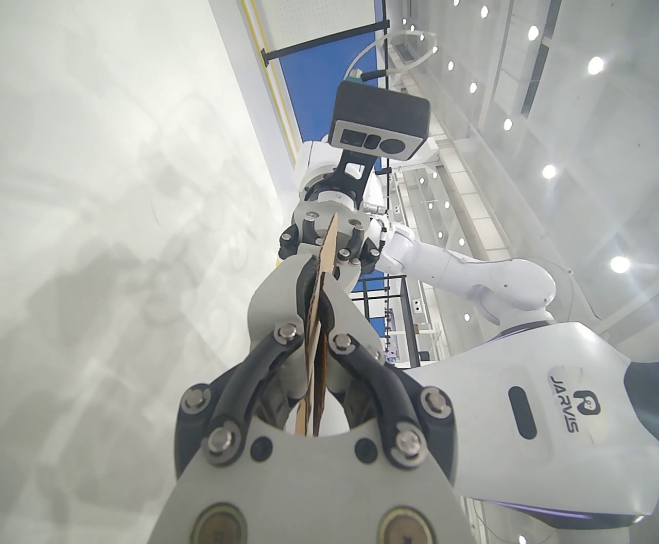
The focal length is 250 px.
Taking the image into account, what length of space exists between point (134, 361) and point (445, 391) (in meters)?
0.455

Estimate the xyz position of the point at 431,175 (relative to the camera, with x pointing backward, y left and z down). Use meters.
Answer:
(-5.810, -2.795, -2.411)

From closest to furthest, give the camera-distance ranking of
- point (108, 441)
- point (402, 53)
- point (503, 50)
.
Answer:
point (108, 441) → point (503, 50) → point (402, 53)

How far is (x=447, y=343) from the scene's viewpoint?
487.1cm

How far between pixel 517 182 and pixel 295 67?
13.722 ft

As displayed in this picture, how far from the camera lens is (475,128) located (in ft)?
15.922

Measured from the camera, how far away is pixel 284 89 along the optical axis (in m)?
2.457

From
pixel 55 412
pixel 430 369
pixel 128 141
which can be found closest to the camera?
pixel 55 412

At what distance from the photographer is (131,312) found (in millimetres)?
198

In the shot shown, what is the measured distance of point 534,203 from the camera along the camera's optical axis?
3.855 meters

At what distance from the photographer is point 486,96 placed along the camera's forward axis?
438.6 cm

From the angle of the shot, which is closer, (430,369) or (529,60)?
(430,369)

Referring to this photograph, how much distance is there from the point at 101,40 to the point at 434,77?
25.586ft

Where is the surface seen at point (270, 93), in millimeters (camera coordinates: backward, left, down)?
(-2425, 450, -1851)

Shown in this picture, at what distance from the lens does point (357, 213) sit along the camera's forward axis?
0.238 meters

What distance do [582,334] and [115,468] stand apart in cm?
61.8

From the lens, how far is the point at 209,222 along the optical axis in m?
0.318

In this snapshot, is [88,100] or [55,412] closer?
[55,412]

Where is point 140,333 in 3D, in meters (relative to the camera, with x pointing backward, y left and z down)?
(-0.204, 0.149, 0.048)

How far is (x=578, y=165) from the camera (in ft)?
10.006

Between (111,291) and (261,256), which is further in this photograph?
(261,256)

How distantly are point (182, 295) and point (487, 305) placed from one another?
1.875ft

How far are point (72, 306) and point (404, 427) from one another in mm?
205
